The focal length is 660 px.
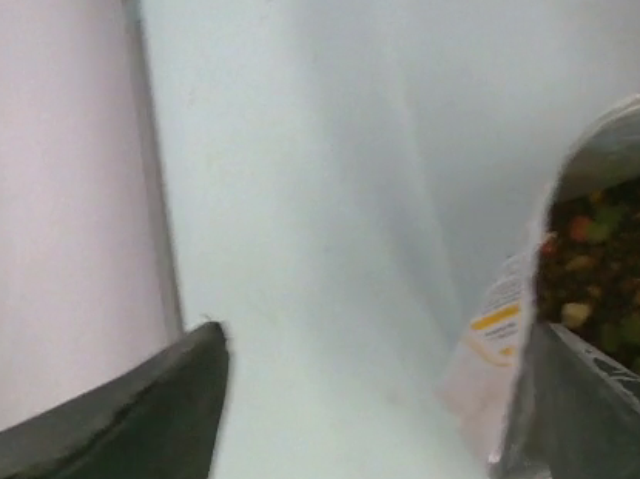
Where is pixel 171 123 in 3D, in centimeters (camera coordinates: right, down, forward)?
(-13.4, -10.6, 62.8)

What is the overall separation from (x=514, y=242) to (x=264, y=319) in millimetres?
213

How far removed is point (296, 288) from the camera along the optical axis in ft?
1.799

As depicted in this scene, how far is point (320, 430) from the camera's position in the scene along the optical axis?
52.0 cm

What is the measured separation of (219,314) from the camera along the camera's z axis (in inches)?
22.58

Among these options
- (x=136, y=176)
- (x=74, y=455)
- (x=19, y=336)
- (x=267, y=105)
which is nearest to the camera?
(x=74, y=455)

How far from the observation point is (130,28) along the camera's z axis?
68.9 centimetres

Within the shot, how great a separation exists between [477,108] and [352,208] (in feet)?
0.415

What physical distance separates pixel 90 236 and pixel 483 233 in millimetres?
329

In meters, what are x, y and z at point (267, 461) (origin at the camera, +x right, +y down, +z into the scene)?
(-0.041, 0.178, 0.534)

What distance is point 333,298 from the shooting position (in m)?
0.533

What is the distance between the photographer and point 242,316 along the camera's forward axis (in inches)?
22.20

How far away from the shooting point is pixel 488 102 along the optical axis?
0.507 m

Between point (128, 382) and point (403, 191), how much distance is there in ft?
1.415

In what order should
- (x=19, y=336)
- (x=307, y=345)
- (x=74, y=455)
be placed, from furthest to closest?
(x=307, y=345), (x=19, y=336), (x=74, y=455)

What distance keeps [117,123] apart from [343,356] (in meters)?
0.315

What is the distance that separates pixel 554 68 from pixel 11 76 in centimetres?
42.3

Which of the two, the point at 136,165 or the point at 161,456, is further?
the point at 136,165

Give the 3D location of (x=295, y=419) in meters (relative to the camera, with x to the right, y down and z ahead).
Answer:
(-0.018, 0.144, 0.530)

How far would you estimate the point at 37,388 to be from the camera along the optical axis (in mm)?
494

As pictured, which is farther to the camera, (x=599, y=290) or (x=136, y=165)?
(x=136, y=165)

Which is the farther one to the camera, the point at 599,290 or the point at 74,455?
the point at 599,290

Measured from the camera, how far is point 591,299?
322mm
